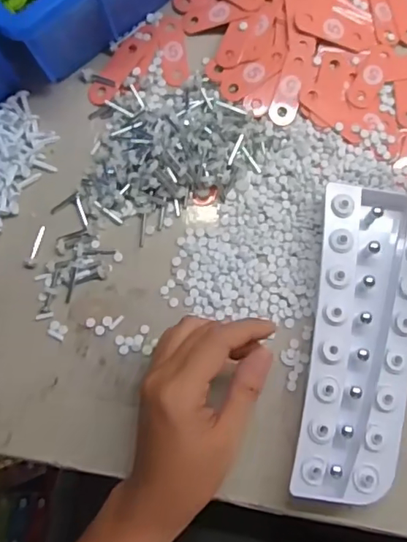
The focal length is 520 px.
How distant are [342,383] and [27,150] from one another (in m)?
0.316

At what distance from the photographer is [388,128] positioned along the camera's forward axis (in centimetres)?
42.8

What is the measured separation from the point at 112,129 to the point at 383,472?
1.122ft

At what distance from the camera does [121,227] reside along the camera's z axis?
43.4 cm

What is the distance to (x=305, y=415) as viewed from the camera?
36.6cm

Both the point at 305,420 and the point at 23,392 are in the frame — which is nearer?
the point at 305,420

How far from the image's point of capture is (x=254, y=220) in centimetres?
42.5

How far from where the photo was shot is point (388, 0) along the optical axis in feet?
1.482

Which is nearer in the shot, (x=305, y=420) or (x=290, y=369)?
(x=305, y=420)

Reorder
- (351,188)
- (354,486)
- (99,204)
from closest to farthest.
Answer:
(354,486), (351,188), (99,204)

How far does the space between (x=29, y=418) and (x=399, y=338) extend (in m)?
0.284

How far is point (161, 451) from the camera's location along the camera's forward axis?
0.322 m

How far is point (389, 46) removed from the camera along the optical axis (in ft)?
1.452

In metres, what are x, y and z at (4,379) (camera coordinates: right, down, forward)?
(-0.152, 0.083, 0.418)

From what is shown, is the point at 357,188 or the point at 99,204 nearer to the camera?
the point at 357,188

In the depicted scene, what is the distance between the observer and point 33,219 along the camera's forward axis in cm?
43.9

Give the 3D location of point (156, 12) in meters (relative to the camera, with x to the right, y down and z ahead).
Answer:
(-0.041, -0.235, 0.462)

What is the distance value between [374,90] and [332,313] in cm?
20.5

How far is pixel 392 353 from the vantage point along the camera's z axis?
1.209 ft

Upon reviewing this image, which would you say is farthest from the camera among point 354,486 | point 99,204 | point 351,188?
point 99,204

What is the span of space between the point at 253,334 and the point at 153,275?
12.4 centimetres

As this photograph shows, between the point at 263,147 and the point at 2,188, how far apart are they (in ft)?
0.718

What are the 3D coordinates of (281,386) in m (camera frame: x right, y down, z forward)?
(0.061, 0.089, 0.401)
